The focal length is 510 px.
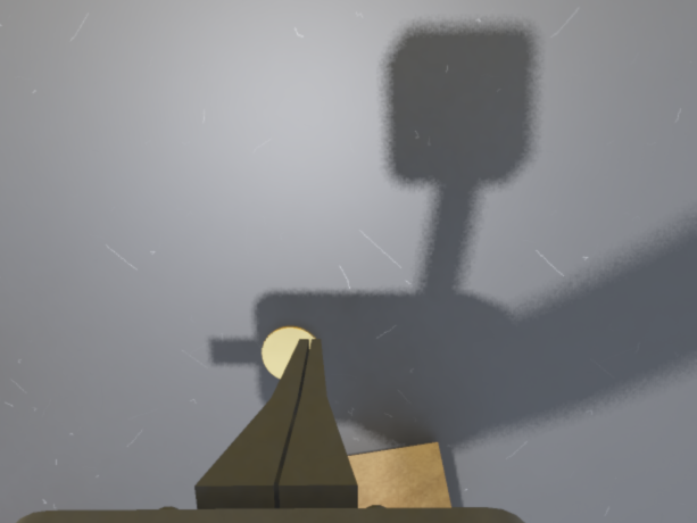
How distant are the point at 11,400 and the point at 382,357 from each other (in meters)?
0.156

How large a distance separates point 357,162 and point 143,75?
78 millimetres

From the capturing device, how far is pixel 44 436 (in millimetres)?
215

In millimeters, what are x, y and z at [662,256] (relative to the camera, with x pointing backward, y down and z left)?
(-183, -2, -112)

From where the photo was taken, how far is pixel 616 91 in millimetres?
168

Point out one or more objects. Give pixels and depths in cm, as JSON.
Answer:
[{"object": "block", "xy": [401, 478], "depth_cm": 19.1}, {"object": "coin", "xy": [282, 347], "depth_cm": 19.7}]

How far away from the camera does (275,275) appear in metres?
0.191

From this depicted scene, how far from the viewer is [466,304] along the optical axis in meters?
0.191

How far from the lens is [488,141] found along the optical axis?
6.86 inches

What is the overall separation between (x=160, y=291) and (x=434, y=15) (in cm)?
13.8

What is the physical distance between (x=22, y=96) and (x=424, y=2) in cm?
14.1

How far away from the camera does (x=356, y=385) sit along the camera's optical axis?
0.663 ft

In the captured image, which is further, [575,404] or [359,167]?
[575,404]

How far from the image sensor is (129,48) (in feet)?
0.560

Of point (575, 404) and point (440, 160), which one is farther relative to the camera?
point (575, 404)

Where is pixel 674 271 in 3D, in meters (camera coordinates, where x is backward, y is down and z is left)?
(-0.184, 0.004, -0.117)

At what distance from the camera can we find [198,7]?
16.6cm
